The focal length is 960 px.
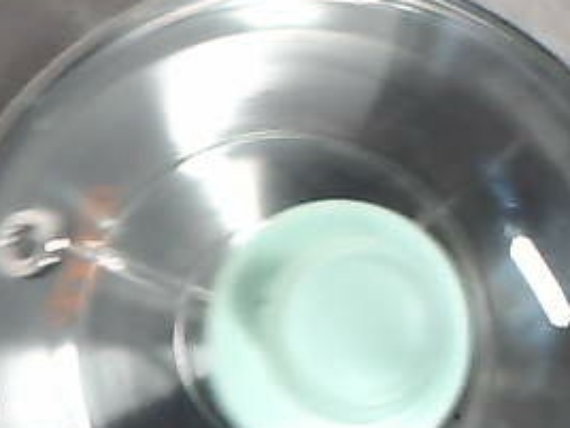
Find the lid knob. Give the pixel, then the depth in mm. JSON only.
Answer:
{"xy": [337, 335], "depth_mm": 156}

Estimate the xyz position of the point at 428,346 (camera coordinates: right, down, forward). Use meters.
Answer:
(0.024, 0.022, 0.161)

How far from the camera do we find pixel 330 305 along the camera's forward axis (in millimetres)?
156

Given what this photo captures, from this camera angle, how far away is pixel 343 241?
0.160 meters

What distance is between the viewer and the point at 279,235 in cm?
16.5

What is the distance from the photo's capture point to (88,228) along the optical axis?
0.204 meters

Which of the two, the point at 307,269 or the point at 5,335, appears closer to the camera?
the point at 307,269

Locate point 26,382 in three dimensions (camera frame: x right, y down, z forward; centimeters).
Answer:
(-5.2, 3.3, 19.8)

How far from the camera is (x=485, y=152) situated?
0.216m

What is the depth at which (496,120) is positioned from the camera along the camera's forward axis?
213mm

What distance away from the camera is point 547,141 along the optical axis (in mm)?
209

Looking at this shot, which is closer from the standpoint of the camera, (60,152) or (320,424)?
(320,424)

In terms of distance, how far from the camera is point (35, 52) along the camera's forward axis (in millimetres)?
347

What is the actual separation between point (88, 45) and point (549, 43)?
0.223 metres

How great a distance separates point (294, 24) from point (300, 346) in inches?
3.24

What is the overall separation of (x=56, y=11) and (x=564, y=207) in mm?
213

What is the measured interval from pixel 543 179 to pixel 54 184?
0.105 metres
